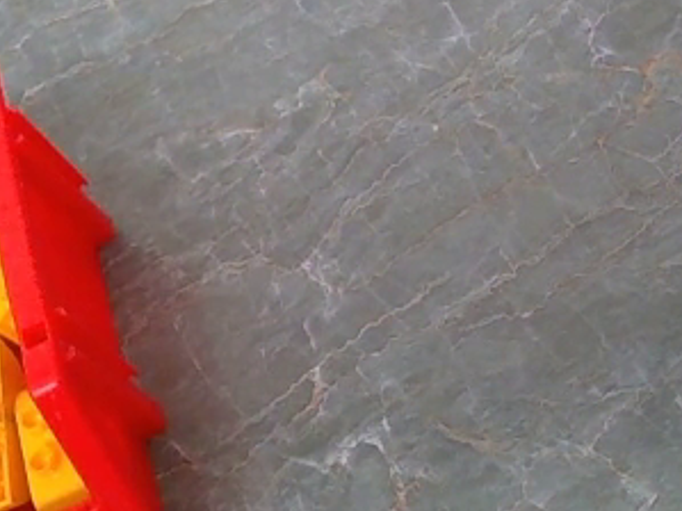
Comparing how far the spot at [277, 242] and the spot at [165, 99] are from the camera, the farther is the spot at [165, 99].
In this image, the depth of the spot at [434, 206] is roughly 0.34 m.
Relative to the camera, the spot at [261, 411] sits at a depth of 0.32 m.
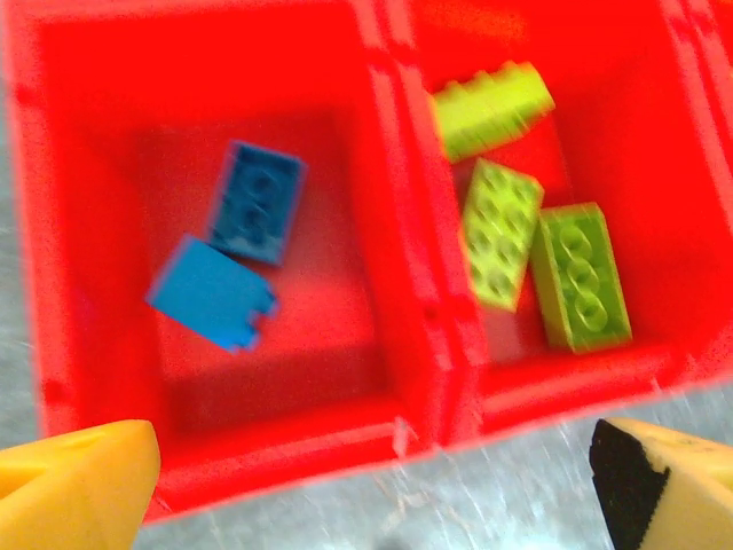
Comparing how far the spot at [87, 350] and the spot at [596, 295] are from the camera, the farther is the spot at [596, 295].
In this image, the depth of the spot at [371, 531] is roughly 0.21 m.
Relative to the camera, the spot at [629, 508] sits at a depth of 0.08 m.
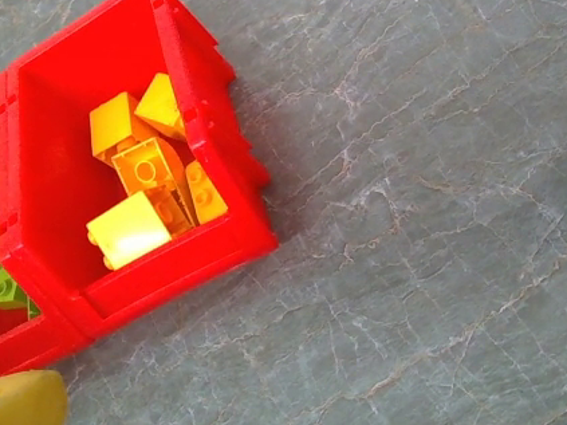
Comparing how far the spot at [138, 330] and the spot at [444, 342] are from the camera, the farther is the spot at [138, 330].
In this image, the depth of the spot at [539, 219] is roughly 0.24 m.
Relative to the camera, the spot at [304, 404] sits at a depth of 0.26 m.
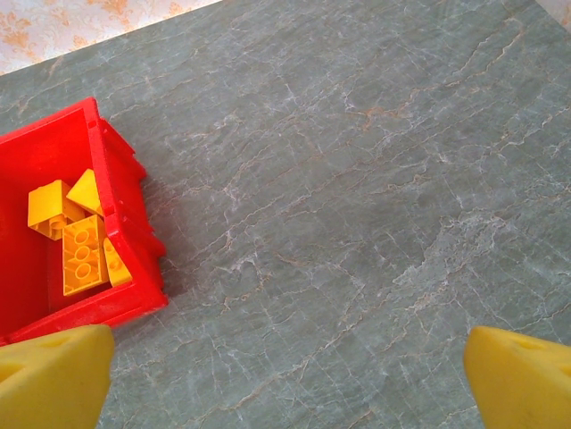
Comparing how far the spot at [75, 188] and the spot at [217, 20] are from the camera, the farther is the spot at [217, 20].
In this image, the depth of the spot at [255, 348] is roughly 0.25 m.
Relative to the camera, the spot at [402, 17] sits at a depth of 0.38 m.
